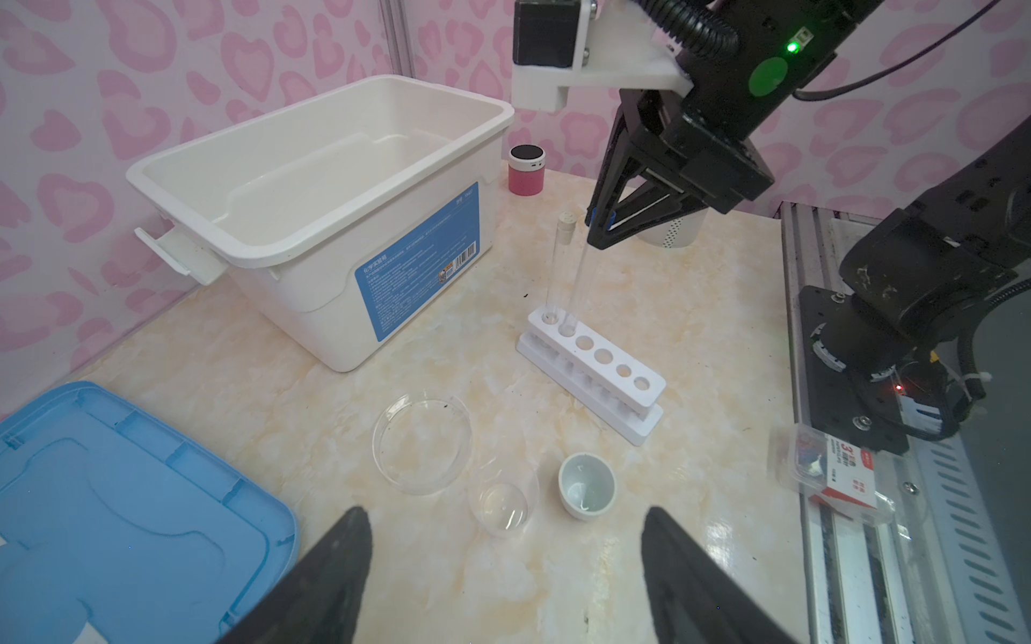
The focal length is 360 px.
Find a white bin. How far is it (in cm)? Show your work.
Position in the image: (262, 189)
Edge pixels: (300, 102), (385, 340)
Size in pixels = sqrt((385 - 300)^2 + (340 - 102)^2) = 253 px
Physical size: about 28.6 cm
Distance from the camera = focal length * physical size / size in pixels = 360 * 28.6 / 253 = 40.7 cm
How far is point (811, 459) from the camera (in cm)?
29.9
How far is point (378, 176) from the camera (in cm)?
53.5
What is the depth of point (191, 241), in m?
0.313
